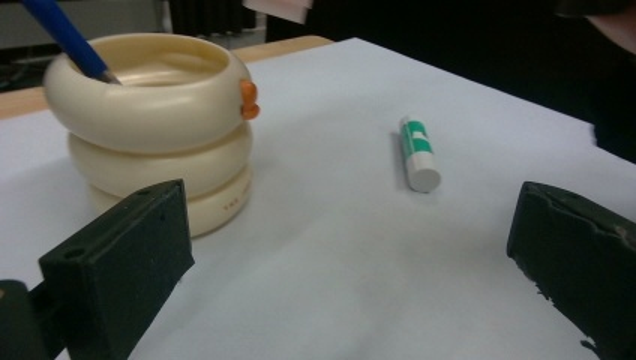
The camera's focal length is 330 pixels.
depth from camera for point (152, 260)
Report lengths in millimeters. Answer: The camera is 73 millimeters from point (152, 260).
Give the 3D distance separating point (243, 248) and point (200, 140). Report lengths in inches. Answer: Estimated: 3.1 inches.
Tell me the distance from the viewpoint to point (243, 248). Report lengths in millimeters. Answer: The depth is 207 millimeters.
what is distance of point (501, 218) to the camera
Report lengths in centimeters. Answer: Close to 26.5 centimeters.
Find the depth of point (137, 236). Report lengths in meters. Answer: I'd say 0.068 meters.
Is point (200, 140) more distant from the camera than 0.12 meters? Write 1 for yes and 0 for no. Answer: 1
